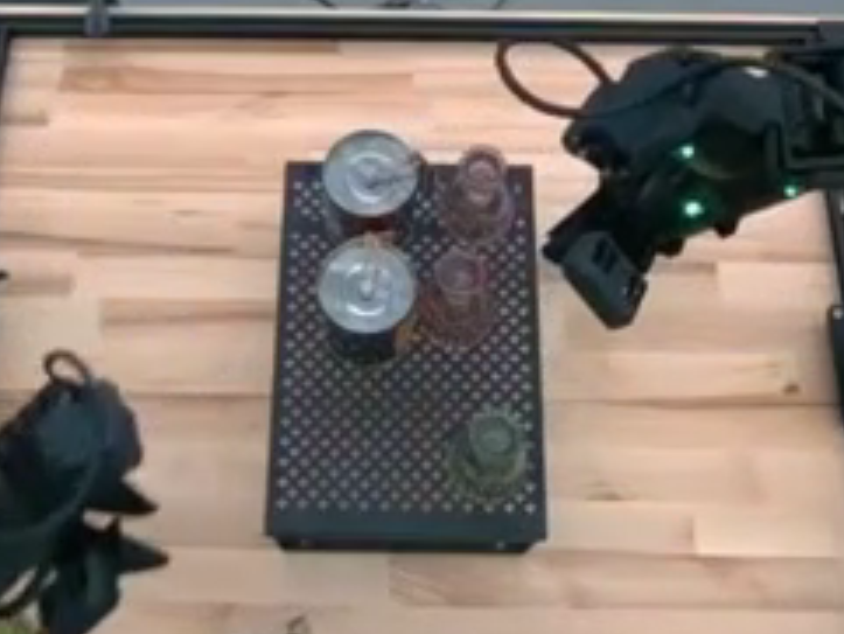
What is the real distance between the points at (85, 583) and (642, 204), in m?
0.402
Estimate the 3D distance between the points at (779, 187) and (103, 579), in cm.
45.2
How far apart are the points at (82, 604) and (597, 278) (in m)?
0.351
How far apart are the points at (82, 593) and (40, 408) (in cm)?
15.5
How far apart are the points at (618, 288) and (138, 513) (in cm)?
37.0
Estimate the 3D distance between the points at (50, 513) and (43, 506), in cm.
0.7
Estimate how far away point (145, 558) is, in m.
0.725
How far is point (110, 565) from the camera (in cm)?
66.1
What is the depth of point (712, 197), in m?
0.665
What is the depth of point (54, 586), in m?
0.655
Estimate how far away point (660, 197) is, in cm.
68.8
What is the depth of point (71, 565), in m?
0.654
